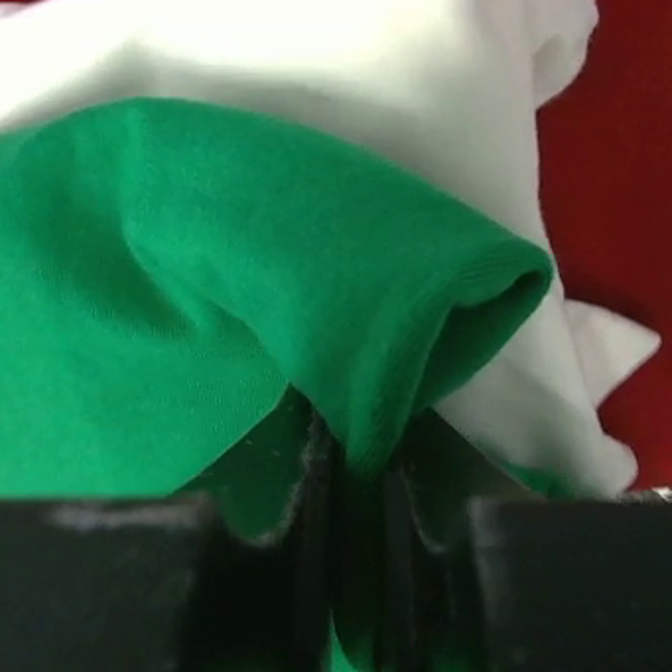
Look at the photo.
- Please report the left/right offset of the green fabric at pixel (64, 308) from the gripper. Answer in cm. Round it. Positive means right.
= -6
